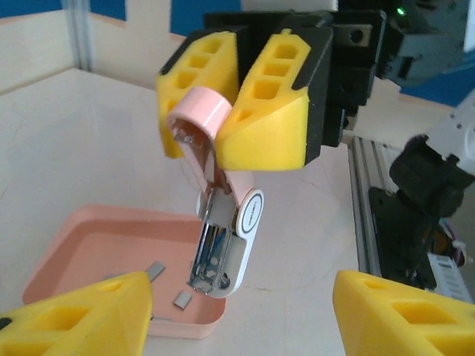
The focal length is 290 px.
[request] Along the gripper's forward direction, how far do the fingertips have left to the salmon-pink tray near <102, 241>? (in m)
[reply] Approx. 0.21 m.
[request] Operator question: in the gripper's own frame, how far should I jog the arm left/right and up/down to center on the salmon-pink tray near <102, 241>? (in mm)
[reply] It's 168 mm left and 151 mm down.
